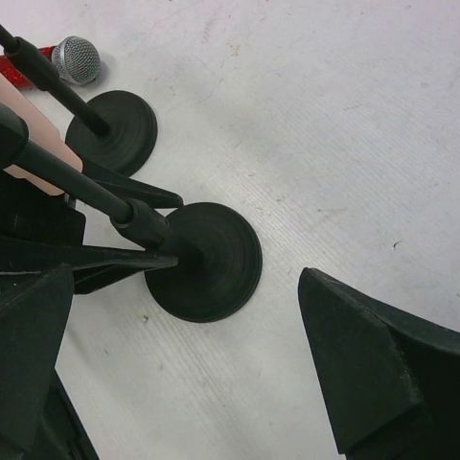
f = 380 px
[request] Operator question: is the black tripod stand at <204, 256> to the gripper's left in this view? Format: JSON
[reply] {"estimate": false}
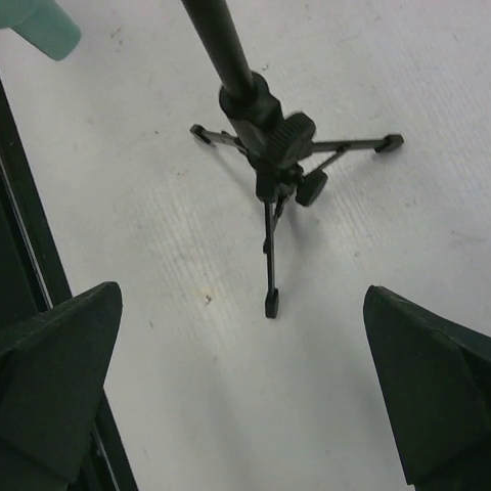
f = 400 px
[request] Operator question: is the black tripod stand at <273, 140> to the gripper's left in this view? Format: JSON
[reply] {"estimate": false}
